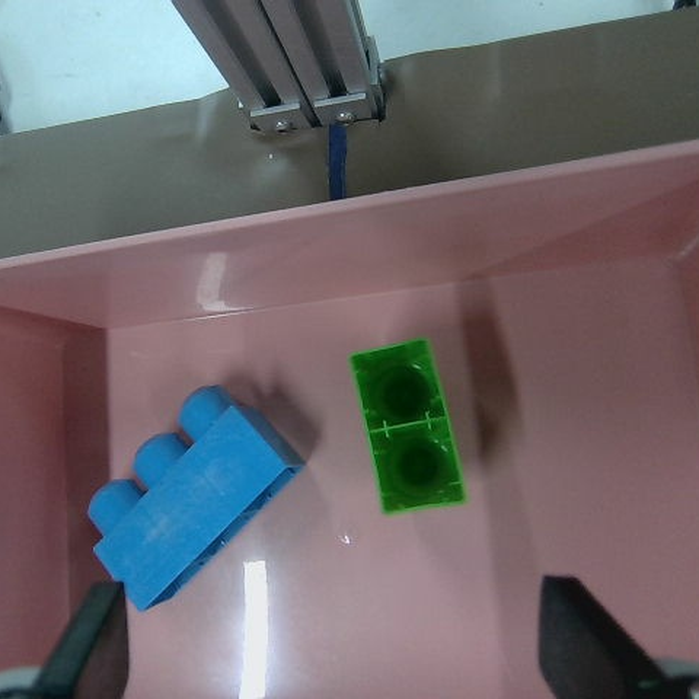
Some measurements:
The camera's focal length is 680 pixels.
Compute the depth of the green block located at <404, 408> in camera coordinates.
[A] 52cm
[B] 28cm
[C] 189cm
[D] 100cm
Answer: [B]
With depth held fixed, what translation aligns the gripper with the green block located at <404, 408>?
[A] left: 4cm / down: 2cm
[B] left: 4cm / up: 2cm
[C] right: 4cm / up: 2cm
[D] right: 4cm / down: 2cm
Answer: [C]
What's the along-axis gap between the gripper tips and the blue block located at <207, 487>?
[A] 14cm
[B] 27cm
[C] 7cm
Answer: [A]
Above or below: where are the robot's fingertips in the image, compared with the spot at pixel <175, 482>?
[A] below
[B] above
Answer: [A]
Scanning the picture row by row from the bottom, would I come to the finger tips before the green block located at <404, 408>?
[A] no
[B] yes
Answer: [B]
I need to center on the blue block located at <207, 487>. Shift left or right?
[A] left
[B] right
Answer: [A]
